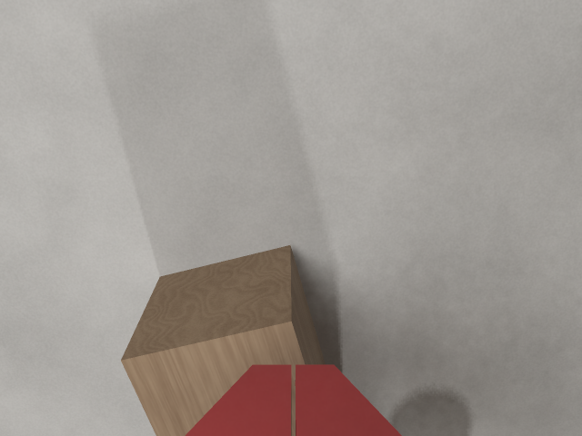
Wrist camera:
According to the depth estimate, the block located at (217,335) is 134 mm from the camera.
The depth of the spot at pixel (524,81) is 154 mm.
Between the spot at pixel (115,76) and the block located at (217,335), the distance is 80 mm.
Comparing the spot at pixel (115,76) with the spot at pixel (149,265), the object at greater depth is the spot at pixel (149,265).
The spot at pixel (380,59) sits 151 mm from the camera.
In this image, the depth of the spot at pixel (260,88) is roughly 154 mm.
